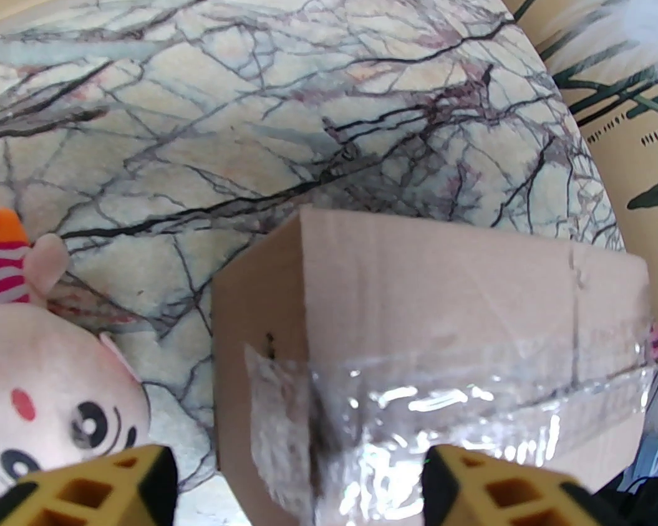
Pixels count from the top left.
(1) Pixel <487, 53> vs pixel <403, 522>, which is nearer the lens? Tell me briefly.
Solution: Pixel <403, 522> is in front.
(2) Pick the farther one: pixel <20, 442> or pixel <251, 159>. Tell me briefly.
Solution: Farther: pixel <251, 159>
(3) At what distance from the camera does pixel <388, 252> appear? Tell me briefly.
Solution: Its depth is about 5.0 inches.
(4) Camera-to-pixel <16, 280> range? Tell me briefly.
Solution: Close to 6.4 inches.
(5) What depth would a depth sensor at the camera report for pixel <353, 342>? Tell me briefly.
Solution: Its depth is about 4.5 inches.
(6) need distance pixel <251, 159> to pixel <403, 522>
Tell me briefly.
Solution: roughly 9.9 inches
